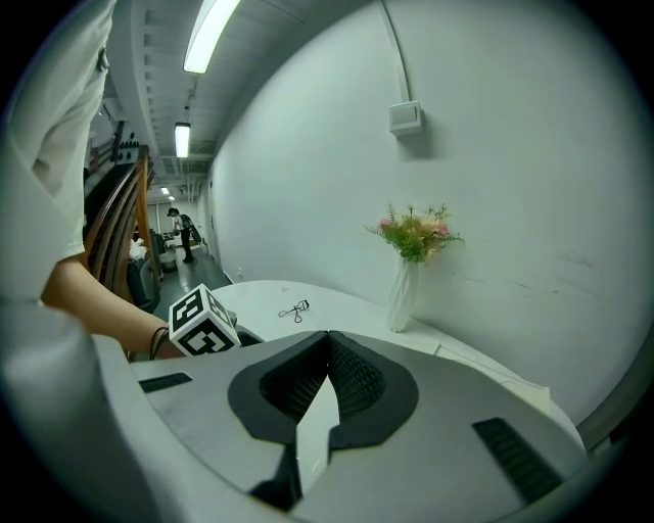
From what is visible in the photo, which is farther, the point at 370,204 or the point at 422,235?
the point at 370,204

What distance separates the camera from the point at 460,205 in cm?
30.7

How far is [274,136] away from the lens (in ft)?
2.601

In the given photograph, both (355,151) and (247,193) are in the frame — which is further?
(247,193)

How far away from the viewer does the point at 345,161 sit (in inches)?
19.96

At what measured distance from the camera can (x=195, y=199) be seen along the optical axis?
11.841 feet

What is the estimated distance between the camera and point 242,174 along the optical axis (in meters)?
1.244

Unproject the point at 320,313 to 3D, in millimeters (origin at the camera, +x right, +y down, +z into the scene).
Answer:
(-24, 181, 484)

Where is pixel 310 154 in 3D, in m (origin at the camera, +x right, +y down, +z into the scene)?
(-0.080, -0.462, 0.620)

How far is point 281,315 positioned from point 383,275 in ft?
1.176

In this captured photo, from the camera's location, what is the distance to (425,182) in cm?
35.3

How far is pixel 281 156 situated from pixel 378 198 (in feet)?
2.152

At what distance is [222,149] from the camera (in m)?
1.827

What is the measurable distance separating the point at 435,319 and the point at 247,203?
1.472 metres

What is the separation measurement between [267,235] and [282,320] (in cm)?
73.7

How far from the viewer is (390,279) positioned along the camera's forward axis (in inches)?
18.73

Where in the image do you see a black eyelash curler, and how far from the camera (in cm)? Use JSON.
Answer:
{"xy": [294, 310], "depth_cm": 50.0}

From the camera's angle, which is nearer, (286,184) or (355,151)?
(355,151)
